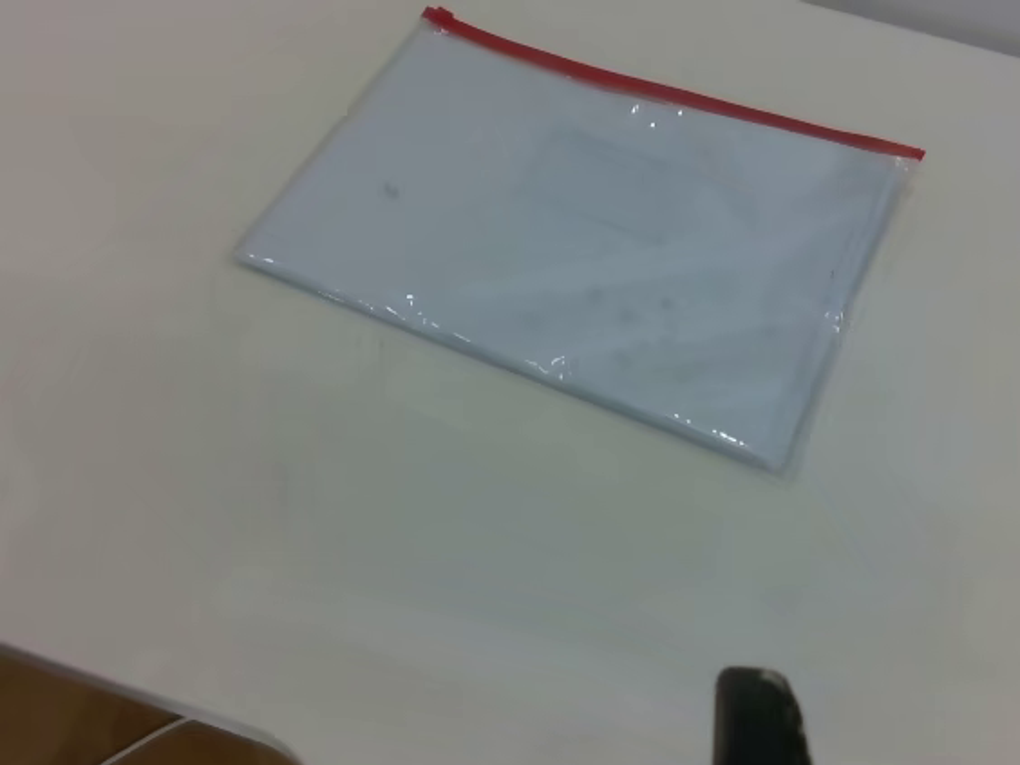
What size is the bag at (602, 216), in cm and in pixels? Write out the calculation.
Actual size ≈ 31.4 cm
Endpoints: (345, 117), (849, 312)
Size in the image = sqrt((849 - 345)^2 + (312 - 117)^2) = 540 px
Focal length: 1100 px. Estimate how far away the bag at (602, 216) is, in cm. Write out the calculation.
Depth = focal length * actual size / size in the image = 1100 * 31.4 / 540 = 64.0 cm
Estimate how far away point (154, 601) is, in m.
0.489
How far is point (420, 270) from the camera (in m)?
0.597
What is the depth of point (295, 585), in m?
0.496
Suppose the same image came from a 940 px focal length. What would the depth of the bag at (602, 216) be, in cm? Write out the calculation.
Depth = focal length * actual size / size in the image = 940 * 31.4 / 540 = 54.7 cm
